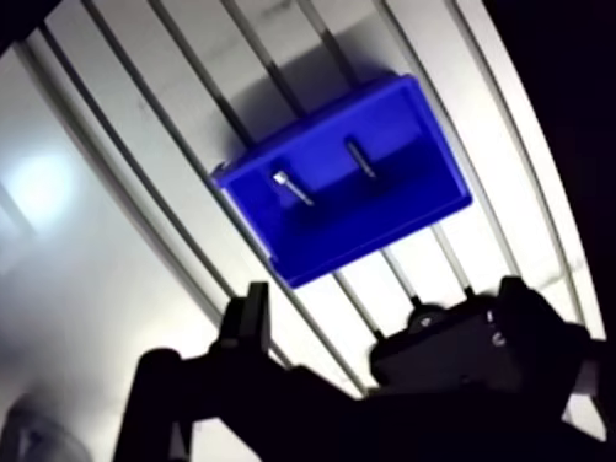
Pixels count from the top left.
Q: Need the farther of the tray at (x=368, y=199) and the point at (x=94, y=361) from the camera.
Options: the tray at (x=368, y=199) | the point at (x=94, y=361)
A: the point at (x=94, y=361)
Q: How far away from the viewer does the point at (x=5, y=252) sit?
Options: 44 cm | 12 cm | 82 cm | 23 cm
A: 44 cm
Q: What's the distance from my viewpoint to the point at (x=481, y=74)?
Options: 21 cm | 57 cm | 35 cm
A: 35 cm
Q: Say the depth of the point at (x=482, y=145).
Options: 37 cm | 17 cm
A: 37 cm
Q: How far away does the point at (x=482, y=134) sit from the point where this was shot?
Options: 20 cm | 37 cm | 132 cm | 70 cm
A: 37 cm
